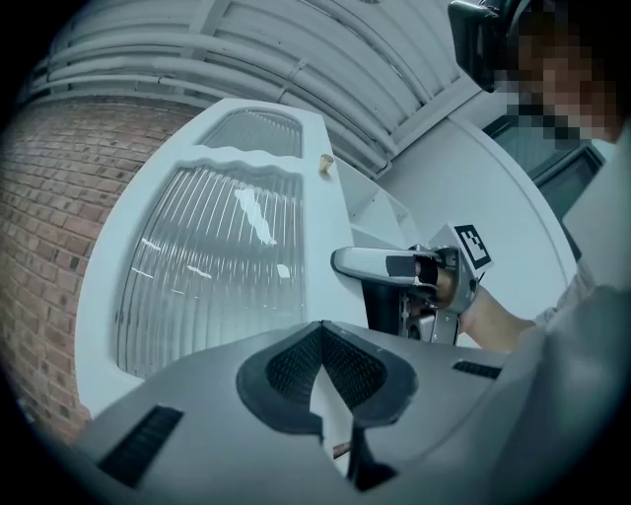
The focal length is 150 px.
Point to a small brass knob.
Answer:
[324,165]

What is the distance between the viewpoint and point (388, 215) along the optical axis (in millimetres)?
567

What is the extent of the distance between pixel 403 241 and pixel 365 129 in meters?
0.88

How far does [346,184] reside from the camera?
23.07 inches

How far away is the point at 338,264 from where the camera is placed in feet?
0.43

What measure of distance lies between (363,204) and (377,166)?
715 mm

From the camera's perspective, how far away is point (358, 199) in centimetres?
66.0

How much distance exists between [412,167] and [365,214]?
0.93 metres

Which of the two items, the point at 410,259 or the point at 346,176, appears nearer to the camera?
the point at 410,259

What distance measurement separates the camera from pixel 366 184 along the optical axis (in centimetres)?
58.9

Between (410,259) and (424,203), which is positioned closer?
(410,259)

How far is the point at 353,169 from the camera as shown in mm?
524

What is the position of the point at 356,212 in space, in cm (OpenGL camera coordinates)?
(19.7, 19.0, -72.2)

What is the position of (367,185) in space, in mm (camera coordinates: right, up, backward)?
(215, 278, -595)

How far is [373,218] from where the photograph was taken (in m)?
0.63

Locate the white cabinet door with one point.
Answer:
(228, 247)

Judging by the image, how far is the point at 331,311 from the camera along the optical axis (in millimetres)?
129

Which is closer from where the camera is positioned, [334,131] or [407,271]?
[407,271]

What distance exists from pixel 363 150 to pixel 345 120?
425 mm
